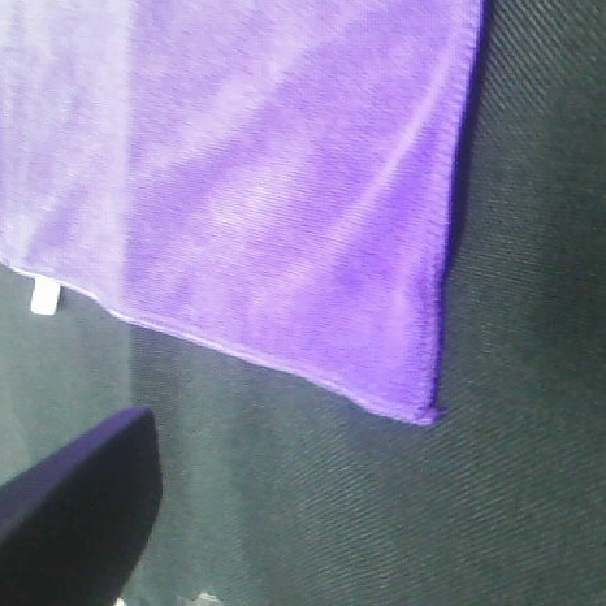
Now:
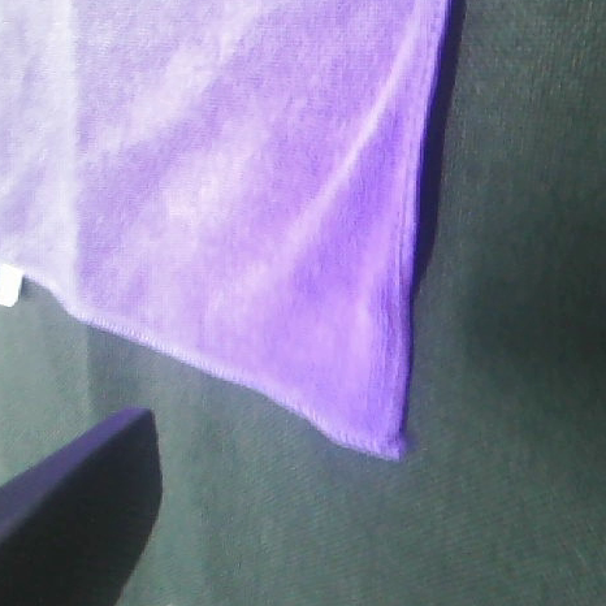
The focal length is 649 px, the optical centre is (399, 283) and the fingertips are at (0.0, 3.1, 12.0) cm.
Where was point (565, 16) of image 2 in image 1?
[575, 47]
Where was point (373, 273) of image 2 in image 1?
[410, 264]
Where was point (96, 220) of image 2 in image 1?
[145, 230]
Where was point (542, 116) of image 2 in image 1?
[558, 127]
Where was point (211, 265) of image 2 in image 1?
[255, 266]
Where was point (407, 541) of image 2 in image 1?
[438, 499]
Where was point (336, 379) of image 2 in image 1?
[373, 358]
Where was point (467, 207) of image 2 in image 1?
[493, 205]
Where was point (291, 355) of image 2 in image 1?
[331, 340]
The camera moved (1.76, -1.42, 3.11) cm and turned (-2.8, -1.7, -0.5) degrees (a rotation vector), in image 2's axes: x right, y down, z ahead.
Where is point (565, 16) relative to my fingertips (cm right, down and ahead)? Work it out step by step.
Same point in image 1: (575, 47)
Lens distortion: small
With the camera's turn undone = (575, 47) rotated by (2.8, 1.7, 0.5) degrees = (602, 10)
Parallax in x = 602 − 565 = 37 px
Pixels from centre = 602 − 399 = 203 px
Depth = (focal length × move right − pixels from centre × move ahead) / parallax = (649 × 1.76 − 203 × 3.11) / 37 = (1142.24 − 631.33) / 37 = 510.91 / 37 = 13.8 cm
Right of the camera = (x − centre x) × depth / focal length = (565 − 399) × 13.8 / 649 = 3.5 cm
Down from the camera = (y − centre y) × depth / focal length = (16 − 283) × 13.8 / 649 = -5.7 cm
Offset = (right, down, depth) − fingertips = (3.5, -5.7, 13.8) − (0.0, 3.1, 12.0) = (3.5, -8.8, 1.8) cm
If I closed now, would that point be between the fingertips? no
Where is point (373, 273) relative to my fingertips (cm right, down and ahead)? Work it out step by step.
Same point in image 1: (410, 264)
Lens distortion: small
With the camera's turn undone = (410, 264) rotated by (2.8, 1.7, 0.5) degrees = (430, 232)
Parallax in x = 430 − 373 = 57 px
Pixels from centre = 430 − 399 = 31 px
Depth = (focal length × move right − pixels from centre × move ahead) / parallax = (649 × 1.76 − 31 × 3.11) / 57 = (1142.24 − 96.41) / 57 = 1045.83 / 57 = 18.3 cm
Right of the camera = (x − centre x) × depth / focal length = (373 − 399) × 18.3 / 649 = -0.7 cm
Down from the camera = (y − centre y) × depth / focal length = (273 − 283) × 18.3 / 649 = -0.3 cm
Offset = (right, down, depth) − fingertips = (-0.7, -0.3, 18.3) − (0.0, 3.1, 12.0) = (-0.7, -3.4, 6.3) cm
If I closed now, would that point be between the fingertips? no
